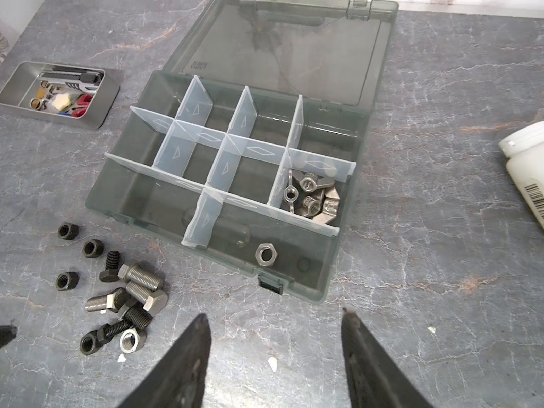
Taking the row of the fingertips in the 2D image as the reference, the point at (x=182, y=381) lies below it.
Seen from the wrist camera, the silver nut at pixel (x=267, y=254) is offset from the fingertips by 0.6 cm to the left.
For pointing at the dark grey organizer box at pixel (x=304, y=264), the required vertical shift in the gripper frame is down.
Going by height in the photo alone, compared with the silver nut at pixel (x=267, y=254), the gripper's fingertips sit lower.
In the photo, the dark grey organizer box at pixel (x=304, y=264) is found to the right of the gripper.
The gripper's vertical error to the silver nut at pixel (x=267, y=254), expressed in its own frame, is 8.7 cm down.
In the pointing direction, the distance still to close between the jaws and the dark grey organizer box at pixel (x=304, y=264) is 14.1 cm.
